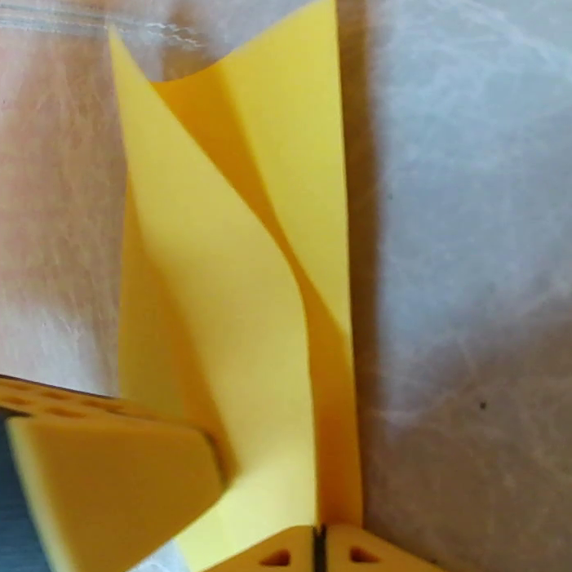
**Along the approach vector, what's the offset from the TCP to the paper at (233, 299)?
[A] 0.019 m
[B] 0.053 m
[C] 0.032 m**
C

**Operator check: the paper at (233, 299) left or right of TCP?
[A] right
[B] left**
B

